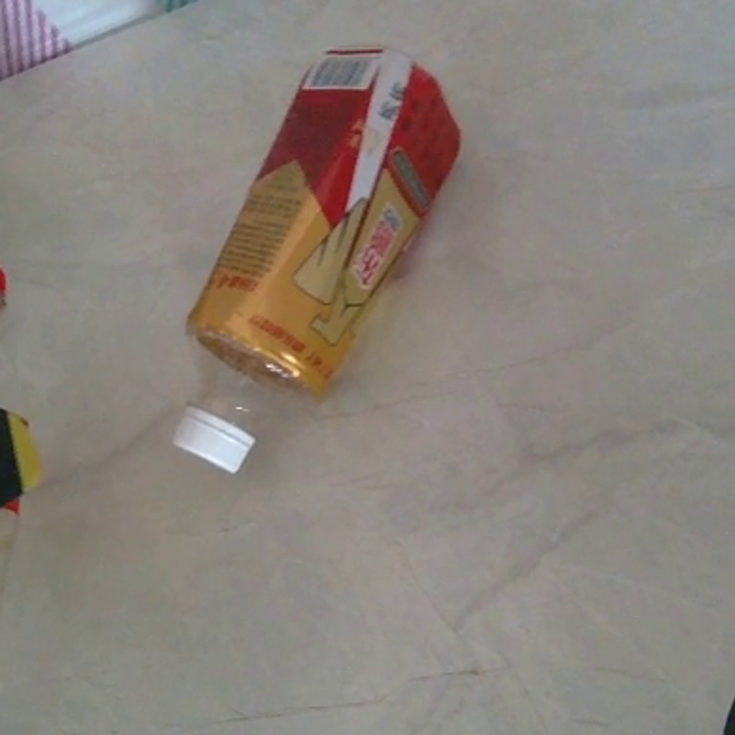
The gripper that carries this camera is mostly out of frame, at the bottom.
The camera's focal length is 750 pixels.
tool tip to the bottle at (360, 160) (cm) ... 25
